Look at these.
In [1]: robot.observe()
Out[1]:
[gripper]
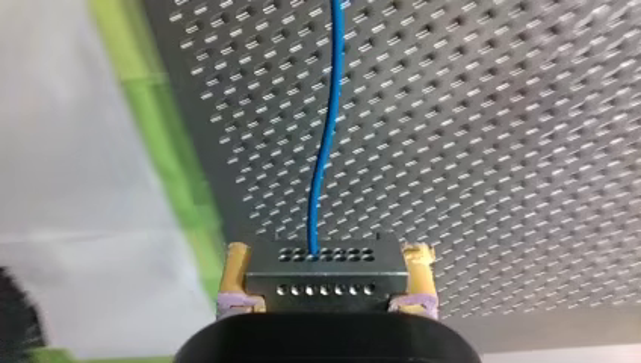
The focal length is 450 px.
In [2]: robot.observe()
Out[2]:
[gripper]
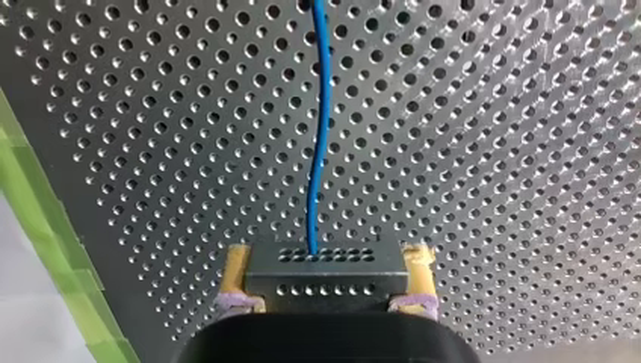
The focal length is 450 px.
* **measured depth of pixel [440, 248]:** 39.0 centimeters
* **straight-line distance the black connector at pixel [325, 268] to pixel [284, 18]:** 22.3 centimeters
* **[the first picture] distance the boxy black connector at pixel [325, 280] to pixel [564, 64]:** 28.5 centimeters
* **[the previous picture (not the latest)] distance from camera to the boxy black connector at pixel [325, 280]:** 11.2 centimeters
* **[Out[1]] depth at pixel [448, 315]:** 47.4 centimeters
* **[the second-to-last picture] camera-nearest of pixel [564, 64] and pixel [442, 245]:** pixel [564, 64]
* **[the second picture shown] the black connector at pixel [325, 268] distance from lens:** 11.3 centimeters
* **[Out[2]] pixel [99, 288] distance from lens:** 41.2 centimeters
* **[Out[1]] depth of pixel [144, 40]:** 34.1 centimeters
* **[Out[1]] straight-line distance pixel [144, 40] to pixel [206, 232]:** 18.5 centimeters
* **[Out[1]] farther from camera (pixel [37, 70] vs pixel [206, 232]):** pixel [206, 232]
